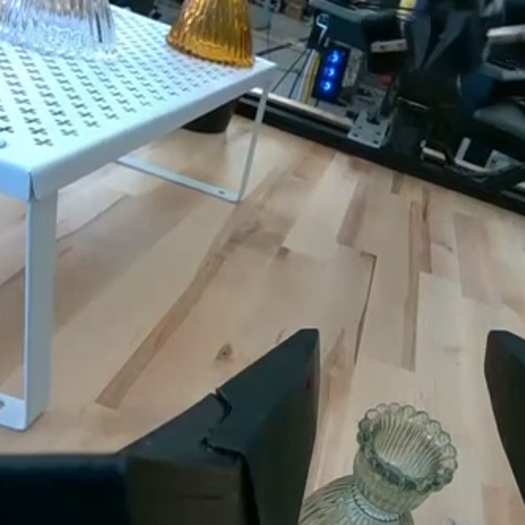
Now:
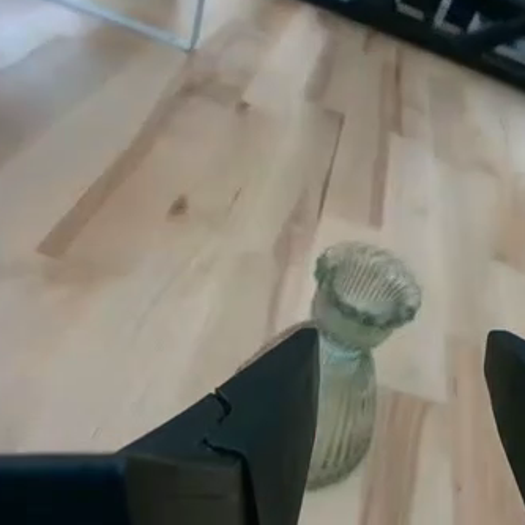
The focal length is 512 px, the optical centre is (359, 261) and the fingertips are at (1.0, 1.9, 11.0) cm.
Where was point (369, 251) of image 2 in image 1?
[407, 412]
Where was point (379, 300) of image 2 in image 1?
[416, 461]
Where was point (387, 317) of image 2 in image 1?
[425, 481]
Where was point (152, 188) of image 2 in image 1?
[200, 336]
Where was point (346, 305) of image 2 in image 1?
[387, 468]
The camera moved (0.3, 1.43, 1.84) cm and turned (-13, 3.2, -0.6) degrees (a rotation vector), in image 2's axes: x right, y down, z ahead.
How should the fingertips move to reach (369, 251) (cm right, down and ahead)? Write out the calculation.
Same point in image 1: (407, 412)
Lens distortion: small
Corrected for the turn = (407, 412) rotated by (13, -3.2, 0.6) degrees = (376, 292)
Shift in y = 292 - 251 = 41 px
Pixels from centre = 292 - 261 = 31 px
Depth = (focal length * move down - pixels from centre * move ahead) / shift = (512 * 1.43 - 31 * 1.84) / 41 = (732.16 - 57.04) / 41 = 675.12 / 41 = 16.5 cm
Right of the camera = (x - centre x) * depth / focal length = (369 - 359) * 16.5 / 512 = 0.3 cm
Down from the camera = (y - centre y) * depth / focal length = (251 - 261) * 16.5 / 512 = -0.3 cm
From the fingertips = (right, down, depth) - fingertips = (0.3, -0.3, 16.5) - (1.0, 1.9, 11.0) = (-0.7, -2.2, 5.5) cm
Would closing now pinch that exact spot? no
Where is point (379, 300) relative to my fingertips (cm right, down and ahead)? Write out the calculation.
Same point in image 1: (416, 461)
Lens distortion: small
Corrected for the turn = (416, 461) rotated by (13, -3.2, 0.6) degrees = (383, 336)
Shift in y = 336 - 300 = 36 px
Pixels from centre = 336 - 261 = 75 px
Depth = (focal length * move down - pixels from centre * move ahead) / shift = (512 * 1.43 - 75 * 1.84) / 36 = (732.16 - 138) / 36 = 594.16 / 36 = 16.5 cm
Right of the camera = (x - centre x) * depth / focal length = (379 - 359) * 16.5 / 512 = 0.6 cm
Down from the camera = (y - centre y) * depth / focal length = (300 - 261) * 16.5 / 512 = 1.3 cm
From the fingertips = (right, down, depth) - fingertips = (0.6, 1.3, 16.5) - (1.0, 1.9, 11.0) = (-0.4, -0.6, 5.5) cm
Would closing now pinch that exact spot? no
